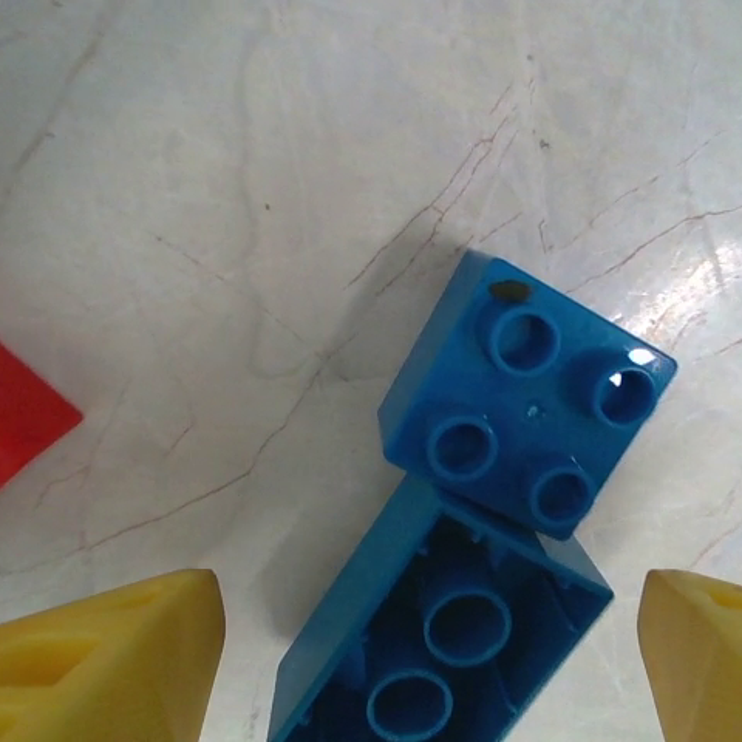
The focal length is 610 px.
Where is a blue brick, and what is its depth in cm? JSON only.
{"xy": [455, 609], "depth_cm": 8.8}
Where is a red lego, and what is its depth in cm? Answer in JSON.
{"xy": [5, 416], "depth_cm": 8.1}
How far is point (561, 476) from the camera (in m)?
0.084
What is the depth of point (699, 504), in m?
0.114
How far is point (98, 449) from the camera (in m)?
0.097
